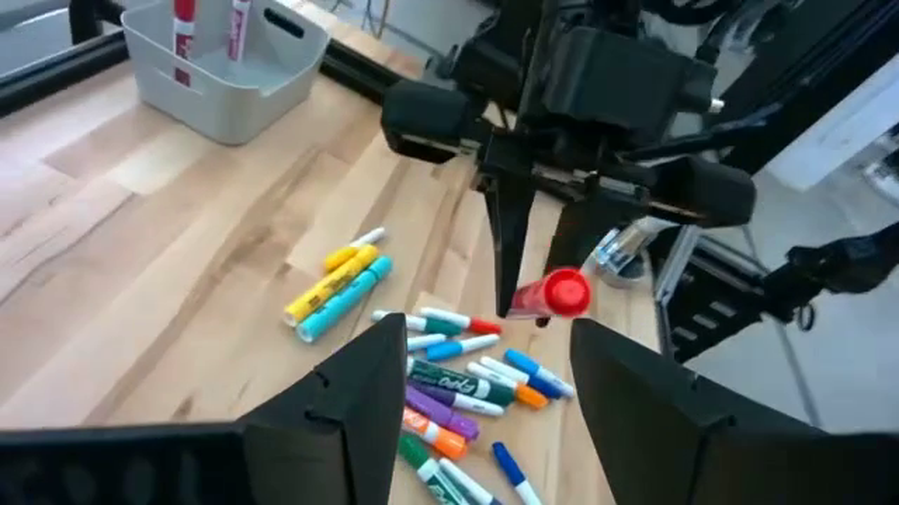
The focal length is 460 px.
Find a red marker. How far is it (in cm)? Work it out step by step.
Pixel: (551, 296)
Edge pixels: (548, 274), (549, 316)
Span in the image = √((549 − 548)² + (316 − 274)²) = 42 px
True span ≈ 1.5 cm
Depth = focal length × true span / span in the image = 460 × 1.5 / 42 = 16.4 cm
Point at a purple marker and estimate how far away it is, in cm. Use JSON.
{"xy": [454, 421], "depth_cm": 38.4}
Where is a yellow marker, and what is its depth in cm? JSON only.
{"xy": [311, 300], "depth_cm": 39.4}
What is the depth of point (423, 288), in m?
0.479
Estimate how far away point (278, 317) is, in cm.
39.1
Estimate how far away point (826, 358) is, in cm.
242.8
